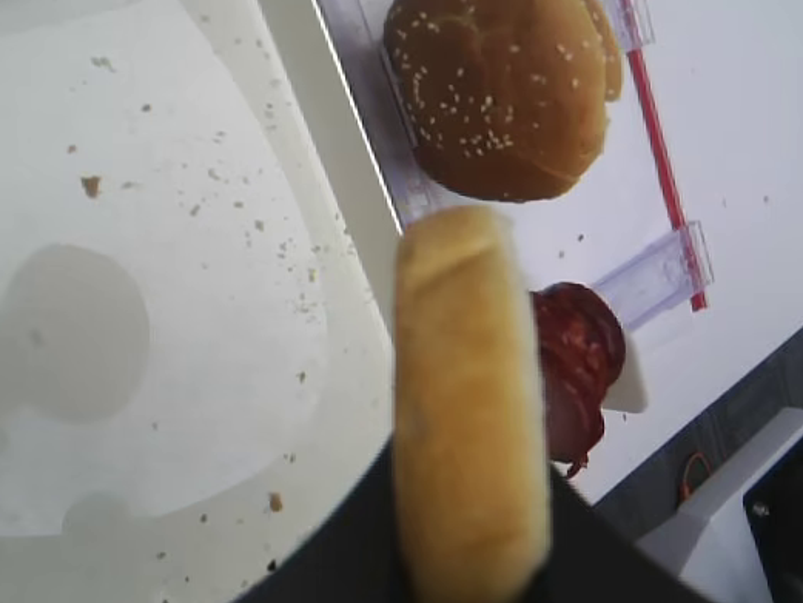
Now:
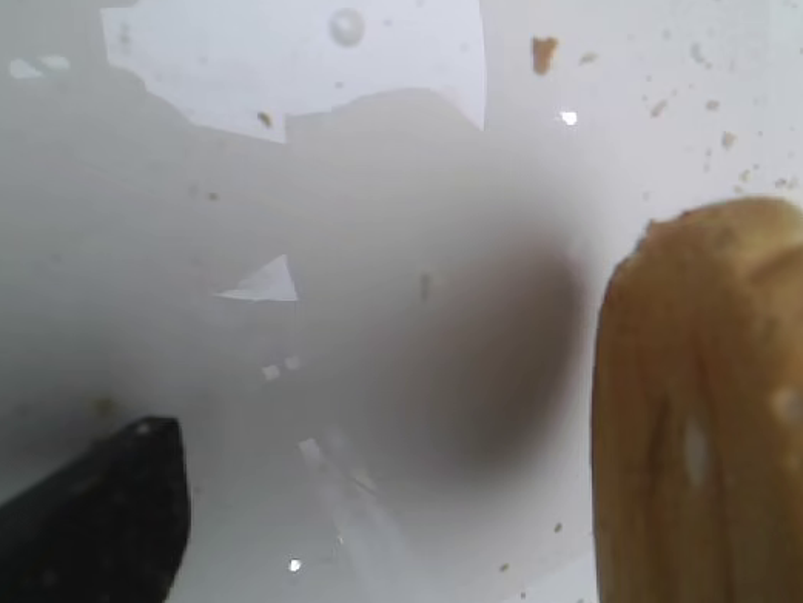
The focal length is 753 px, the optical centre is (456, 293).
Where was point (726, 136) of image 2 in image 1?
[258, 222]
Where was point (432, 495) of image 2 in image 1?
[79, 496]
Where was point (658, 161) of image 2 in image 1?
[206, 242]
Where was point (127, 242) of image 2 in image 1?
out of view
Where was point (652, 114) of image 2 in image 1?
[191, 214]
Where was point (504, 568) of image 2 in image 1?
[163, 554]
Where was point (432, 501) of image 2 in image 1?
[80, 501]
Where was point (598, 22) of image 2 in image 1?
[129, 164]
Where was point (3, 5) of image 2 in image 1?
out of view
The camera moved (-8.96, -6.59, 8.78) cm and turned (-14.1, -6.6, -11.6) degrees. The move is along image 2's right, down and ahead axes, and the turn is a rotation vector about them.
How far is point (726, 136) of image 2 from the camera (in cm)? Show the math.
Same point in image 1: (258, 222)
Lens distortion: small
Corrected for the turn = (258, 222) rotated by (14.1, 6.6, 11.6) degrees = (377, -1)
Shift in x = 377 - 726 = -349 px
Pixels from centre = 377 - 456 = -79 px
Depth = (focal length * move right - pixels from centre * move ahead) / shift = (753 * (-8.96) - (-79) * 8.78) / (-349) = (-6746.88 - (-693.62)) / (-349) = -6053.26 / (-349) = 17.3 cm
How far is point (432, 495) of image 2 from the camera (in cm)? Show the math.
Same point in image 1: (79, 496)
Lens distortion: small
Corrected for the turn = (79, 496) rotated by (14.1, 6.6, 11.6) degrees = (177, 237)
Shift in y = 237 - 495 = -258 px
Pixels from centre = 237 - 293 = -56 px
Depth = (focal length * move down - pixels from centre * move ahead) / shift = (753 * (-6.59) - (-56) * 8.78) / (-258) = (-4962.27 - (-491.68)) / (-258) = -4470.59 / (-258) = 17.3 cm
